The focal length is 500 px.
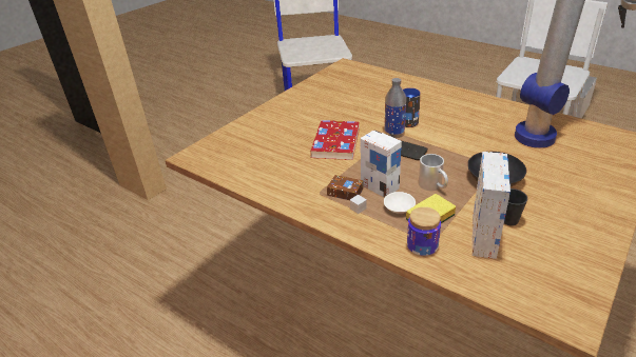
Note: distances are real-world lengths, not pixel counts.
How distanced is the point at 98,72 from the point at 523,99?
1.88m

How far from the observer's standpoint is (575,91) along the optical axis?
2.57 m

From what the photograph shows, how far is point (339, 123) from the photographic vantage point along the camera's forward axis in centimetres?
167.8

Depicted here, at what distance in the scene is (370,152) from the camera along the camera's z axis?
133.5cm

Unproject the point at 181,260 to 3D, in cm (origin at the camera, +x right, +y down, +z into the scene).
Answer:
(-62.4, 38.1, 238.2)

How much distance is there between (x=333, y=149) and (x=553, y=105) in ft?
2.24

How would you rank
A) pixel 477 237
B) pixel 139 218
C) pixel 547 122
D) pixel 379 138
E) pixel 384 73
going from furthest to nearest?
pixel 139 218 → pixel 384 73 → pixel 547 122 → pixel 379 138 → pixel 477 237

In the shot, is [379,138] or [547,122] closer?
[379,138]

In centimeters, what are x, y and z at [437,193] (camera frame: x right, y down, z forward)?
(33.7, 4.2, 138.2)

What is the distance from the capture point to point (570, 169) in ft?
4.71

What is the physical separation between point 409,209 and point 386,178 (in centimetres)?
10.9

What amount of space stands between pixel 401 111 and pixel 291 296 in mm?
1001

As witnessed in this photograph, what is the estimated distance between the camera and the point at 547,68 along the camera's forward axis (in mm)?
1418

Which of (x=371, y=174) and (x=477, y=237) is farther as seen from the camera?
(x=371, y=174)

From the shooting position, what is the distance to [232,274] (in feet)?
7.51

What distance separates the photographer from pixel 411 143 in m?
1.58

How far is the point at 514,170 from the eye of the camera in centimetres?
142.1
